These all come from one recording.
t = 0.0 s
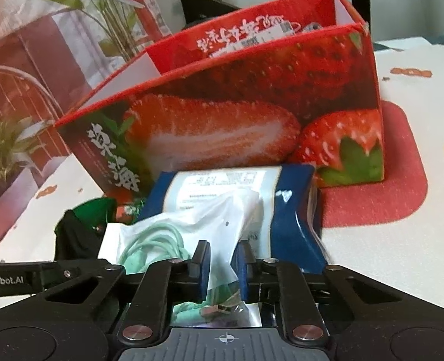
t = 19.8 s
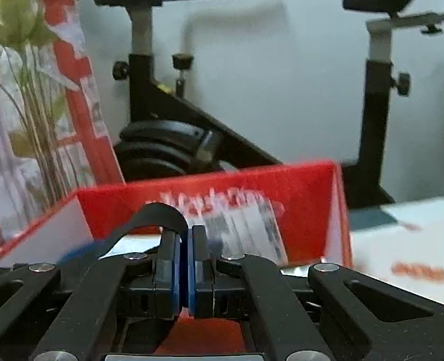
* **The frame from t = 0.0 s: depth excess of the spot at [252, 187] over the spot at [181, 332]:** 14 centimeters
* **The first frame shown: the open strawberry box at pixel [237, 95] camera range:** 19 centimeters
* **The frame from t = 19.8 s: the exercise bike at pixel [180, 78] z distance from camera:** 103 centimeters
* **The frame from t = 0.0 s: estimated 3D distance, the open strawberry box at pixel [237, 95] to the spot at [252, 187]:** 6 centimeters
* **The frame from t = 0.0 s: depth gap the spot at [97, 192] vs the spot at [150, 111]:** 18 centimeters
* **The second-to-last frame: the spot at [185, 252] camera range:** 18 centimeters
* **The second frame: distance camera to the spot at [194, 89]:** 133 centimeters
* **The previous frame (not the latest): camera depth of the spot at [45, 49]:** 52 centimeters
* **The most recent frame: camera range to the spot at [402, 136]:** 120 centimeters
